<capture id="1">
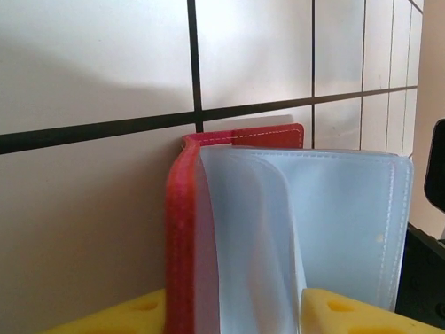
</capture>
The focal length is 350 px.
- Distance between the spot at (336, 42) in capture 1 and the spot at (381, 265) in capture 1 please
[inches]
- Approximately 6 inches.
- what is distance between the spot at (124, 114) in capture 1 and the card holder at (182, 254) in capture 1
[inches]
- Approximately 2 inches.
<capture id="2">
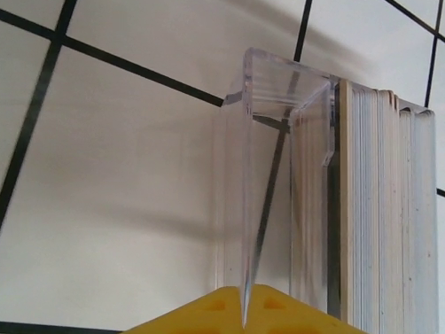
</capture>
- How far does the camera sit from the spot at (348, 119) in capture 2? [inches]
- Approximately 5 inches.
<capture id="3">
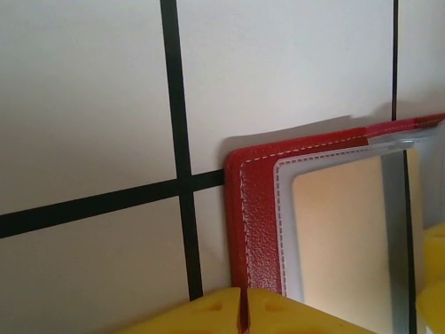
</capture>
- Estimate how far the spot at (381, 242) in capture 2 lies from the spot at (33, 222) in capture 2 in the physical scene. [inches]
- Approximately 5 inches.
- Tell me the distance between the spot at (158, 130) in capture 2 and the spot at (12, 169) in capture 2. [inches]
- Approximately 2 inches.
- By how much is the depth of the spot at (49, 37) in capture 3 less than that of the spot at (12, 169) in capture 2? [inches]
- 2 inches.
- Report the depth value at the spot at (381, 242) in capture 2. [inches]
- Approximately 5 inches.
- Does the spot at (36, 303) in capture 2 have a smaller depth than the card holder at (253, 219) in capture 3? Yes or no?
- No.
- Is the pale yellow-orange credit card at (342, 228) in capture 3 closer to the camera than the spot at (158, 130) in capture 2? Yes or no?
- Yes.
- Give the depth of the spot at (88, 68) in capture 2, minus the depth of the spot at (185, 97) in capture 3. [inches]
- 2 inches.
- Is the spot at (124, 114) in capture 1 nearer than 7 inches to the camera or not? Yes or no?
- Yes.
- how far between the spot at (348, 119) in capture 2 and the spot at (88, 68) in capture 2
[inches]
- Approximately 4 inches.
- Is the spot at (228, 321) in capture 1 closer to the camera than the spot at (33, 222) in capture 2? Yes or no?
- Yes.
